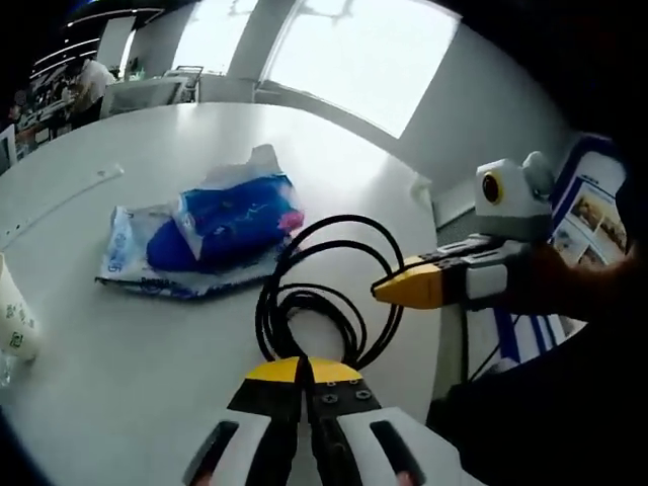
Along the camera's viewing axis, the spot at pixel <256, 151> is 0.21 m out.
Seen from the camera, the spot at pixel <408, 124> lies at a depth of 1.47 m.
The 3D distance between the spot at pixel <182, 201> and the spot at pixel <206, 410> comes to 0.19 m.
